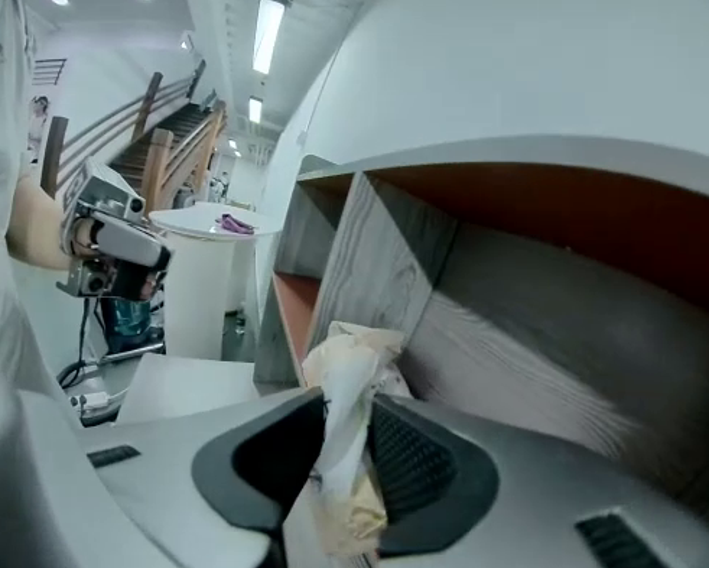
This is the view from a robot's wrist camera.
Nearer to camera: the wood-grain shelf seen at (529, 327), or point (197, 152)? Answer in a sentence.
Of the wood-grain shelf seen at (529, 327) and point (197, 152), the camera is closer to the wood-grain shelf seen at (529, 327).
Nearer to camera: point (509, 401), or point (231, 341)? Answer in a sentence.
Of point (509, 401) and point (231, 341), the camera is closer to point (509, 401).
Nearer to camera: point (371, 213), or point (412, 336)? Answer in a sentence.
Of point (371, 213) and point (412, 336), the camera is closer to point (371, 213).
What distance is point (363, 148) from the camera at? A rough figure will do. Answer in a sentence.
From the lens, point (363, 148) is about 479 millimeters away.
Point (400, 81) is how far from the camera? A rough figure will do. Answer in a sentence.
In this image, the depth of point (400, 81) is roughly 369 millimeters.
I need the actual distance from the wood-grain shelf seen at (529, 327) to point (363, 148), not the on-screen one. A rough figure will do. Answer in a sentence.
Taking depth into account, the wood-grain shelf seen at (529, 327) and point (363, 148) are 511 millimeters apart.
